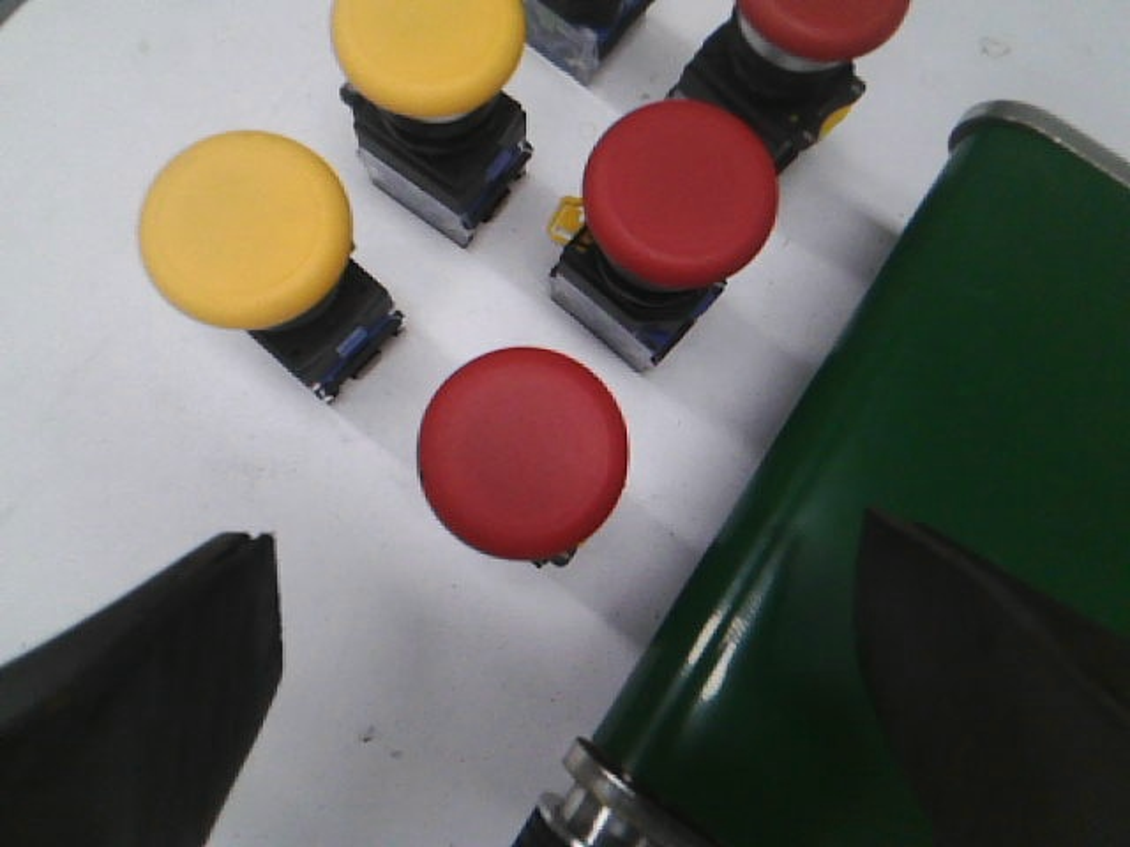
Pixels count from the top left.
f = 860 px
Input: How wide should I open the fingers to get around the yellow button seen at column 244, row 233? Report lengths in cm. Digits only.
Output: 3.7
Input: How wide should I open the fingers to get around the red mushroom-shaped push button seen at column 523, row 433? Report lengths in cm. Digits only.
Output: 3.8
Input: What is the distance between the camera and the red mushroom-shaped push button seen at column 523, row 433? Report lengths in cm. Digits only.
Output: 15.6
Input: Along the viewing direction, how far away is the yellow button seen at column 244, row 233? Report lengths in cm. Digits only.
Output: 15.9
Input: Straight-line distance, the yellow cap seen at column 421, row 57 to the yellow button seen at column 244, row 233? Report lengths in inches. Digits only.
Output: 1.9
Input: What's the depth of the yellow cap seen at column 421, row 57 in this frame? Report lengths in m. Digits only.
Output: 0.169
